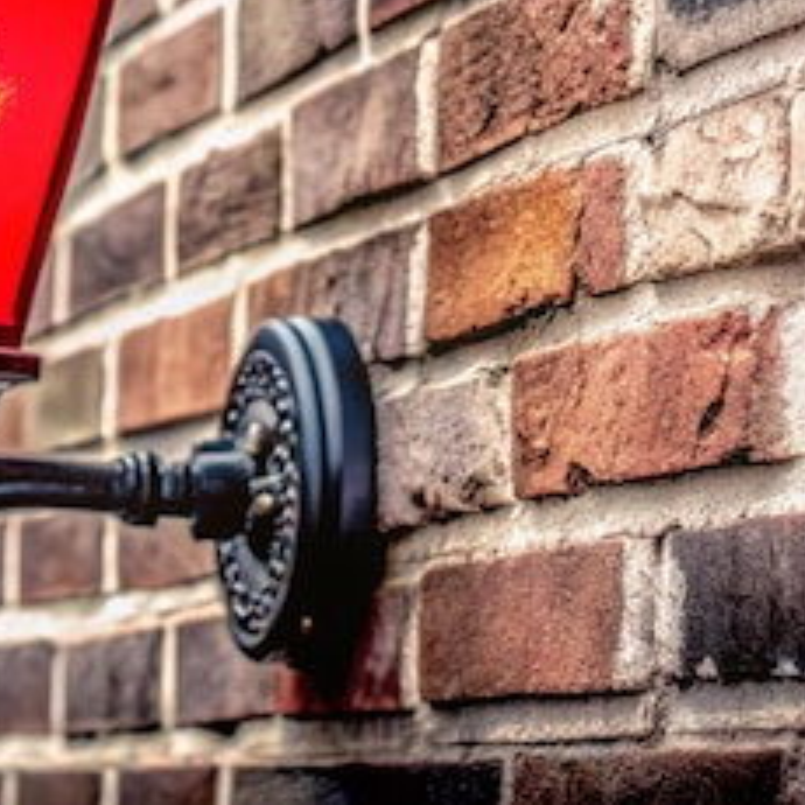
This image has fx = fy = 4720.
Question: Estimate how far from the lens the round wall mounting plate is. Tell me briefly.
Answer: It's about 1.80 m away.

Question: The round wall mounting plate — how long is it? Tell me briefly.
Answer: Approximately 0.13 m.

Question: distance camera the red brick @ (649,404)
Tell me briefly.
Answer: Somewhere near 1.59 m.

